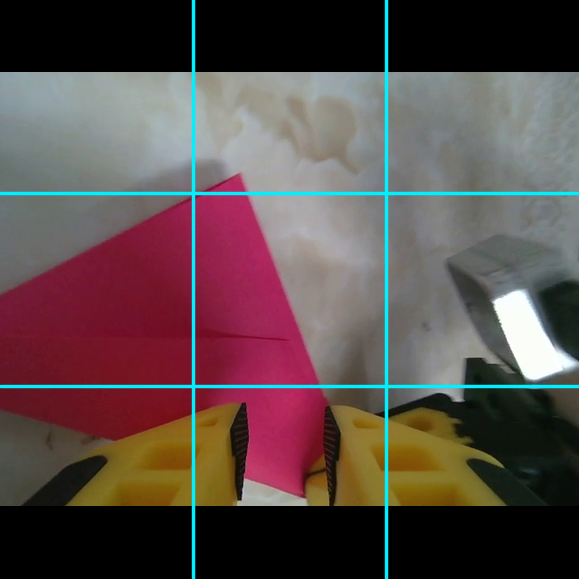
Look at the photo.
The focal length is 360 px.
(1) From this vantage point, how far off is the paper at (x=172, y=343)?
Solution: Relative to the camera, the paper at (x=172, y=343) sits at a depth of 9.8 centimeters.
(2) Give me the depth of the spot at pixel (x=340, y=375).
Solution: The camera depth at the spot at pixel (x=340, y=375) is 15.9 centimeters.
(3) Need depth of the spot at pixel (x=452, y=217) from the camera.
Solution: The camera depth at the spot at pixel (x=452, y=217) is 22.2 centimeters.
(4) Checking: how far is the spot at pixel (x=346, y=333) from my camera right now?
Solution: Measured from the camera, the spot at pixel (x=346, y=333) is 15.9 centimeters away.
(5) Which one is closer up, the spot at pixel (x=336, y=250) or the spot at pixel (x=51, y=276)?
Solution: In this photo, of the spot at pixel (x=336, y=250) and the spot at pixel (x=51, y=276), the one closer to the camera is the spot at pixel (x=51, y=276).
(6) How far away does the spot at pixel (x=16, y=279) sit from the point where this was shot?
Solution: From the viewpoint of this photo, the spot at pixel (x=16, y=279) is 7.7 centimeters away.
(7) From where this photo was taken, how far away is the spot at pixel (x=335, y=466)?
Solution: The distance between the camera and the spot at pixel (x=335, y=466) comes out to 8.7 centimeters.
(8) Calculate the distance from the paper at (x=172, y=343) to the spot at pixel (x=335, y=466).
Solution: The estimated distance from the spot at pixel (x=335, y=466) to the paper at (x=172, y=343) is 5.3 centimeters.
